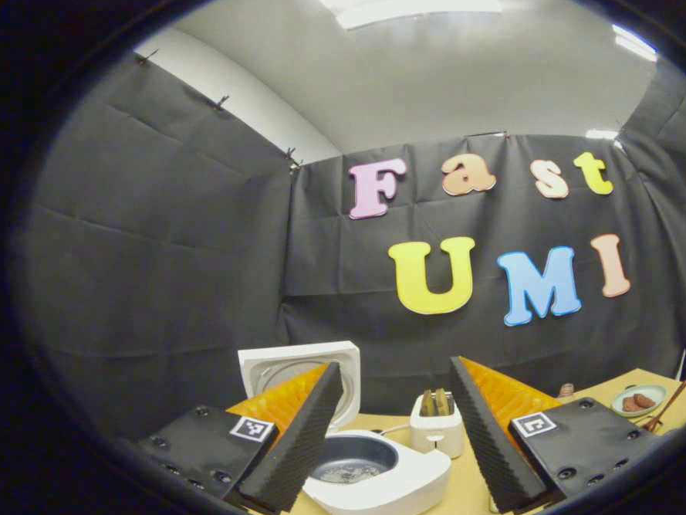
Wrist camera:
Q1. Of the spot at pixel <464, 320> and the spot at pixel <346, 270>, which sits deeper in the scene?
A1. the spot at pixel <346, 270>

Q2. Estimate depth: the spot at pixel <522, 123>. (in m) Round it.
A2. 1.98 m

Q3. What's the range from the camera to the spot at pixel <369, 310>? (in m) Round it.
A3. 1.01 m

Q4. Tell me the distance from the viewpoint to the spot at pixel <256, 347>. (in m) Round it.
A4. 1.00 m

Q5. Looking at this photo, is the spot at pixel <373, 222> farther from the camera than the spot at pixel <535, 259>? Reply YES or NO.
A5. YES

